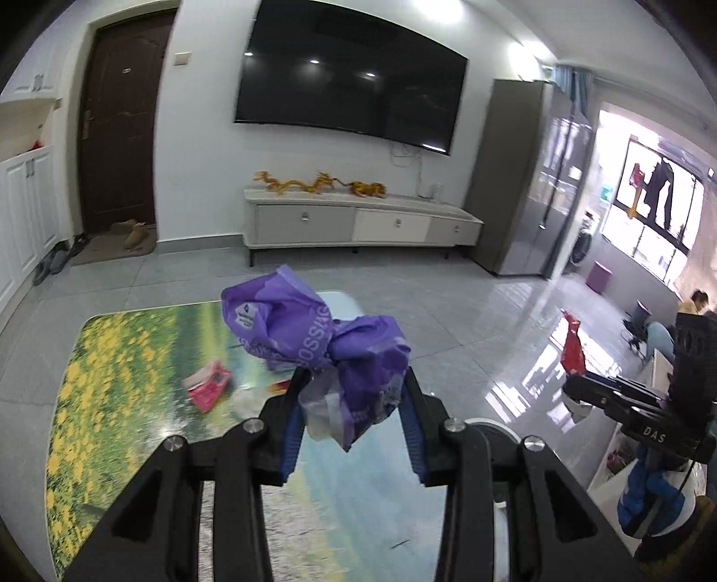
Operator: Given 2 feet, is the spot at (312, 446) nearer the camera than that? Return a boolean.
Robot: true
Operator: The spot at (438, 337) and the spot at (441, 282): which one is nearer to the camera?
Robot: That would be the spot at (438, 337).
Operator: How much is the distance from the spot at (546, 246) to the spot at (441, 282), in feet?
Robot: Best guess: 4.6 feet.
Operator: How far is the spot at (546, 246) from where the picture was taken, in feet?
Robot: Maybe 7.1 feet.
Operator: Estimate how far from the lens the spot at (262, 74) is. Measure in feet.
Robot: I'd estimate 3.5 feet.
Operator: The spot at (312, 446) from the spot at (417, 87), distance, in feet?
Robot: Roughly 6.8 feet in a straight line.
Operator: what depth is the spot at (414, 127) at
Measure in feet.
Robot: It's roughly 5.3 feet from the lens.
